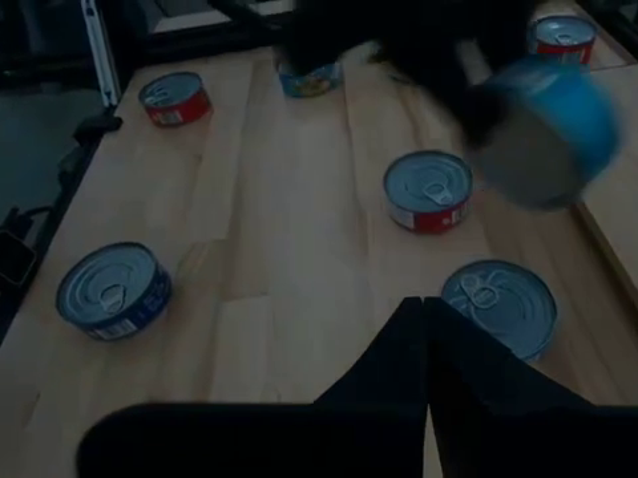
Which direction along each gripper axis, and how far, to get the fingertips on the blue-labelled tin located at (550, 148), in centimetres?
7.3 cm right, then 2.5 cm up, then 11.9 cm forward
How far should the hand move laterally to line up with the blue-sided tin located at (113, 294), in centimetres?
23.8 cm left
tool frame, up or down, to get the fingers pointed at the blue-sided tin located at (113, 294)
down
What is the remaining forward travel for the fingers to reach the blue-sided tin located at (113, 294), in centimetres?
about 23.0 cm
